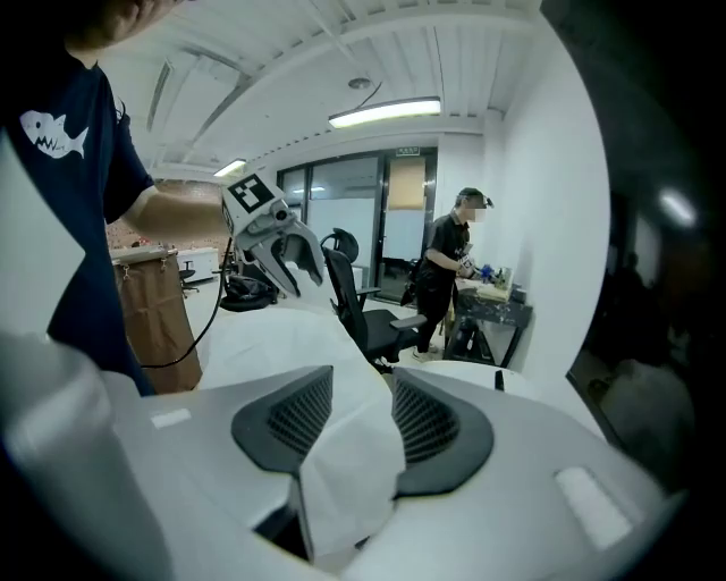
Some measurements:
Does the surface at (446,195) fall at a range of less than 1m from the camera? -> no
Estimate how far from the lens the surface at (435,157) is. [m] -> about 2.18m
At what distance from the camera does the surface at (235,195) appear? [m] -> about 0.18m
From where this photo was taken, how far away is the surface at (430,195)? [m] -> about 2.38m
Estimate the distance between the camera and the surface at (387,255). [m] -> about 2.91m
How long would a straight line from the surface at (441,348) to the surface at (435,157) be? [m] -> about 2.72m
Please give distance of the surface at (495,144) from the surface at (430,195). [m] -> about 1.17m
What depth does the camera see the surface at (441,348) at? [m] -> about 1.70m
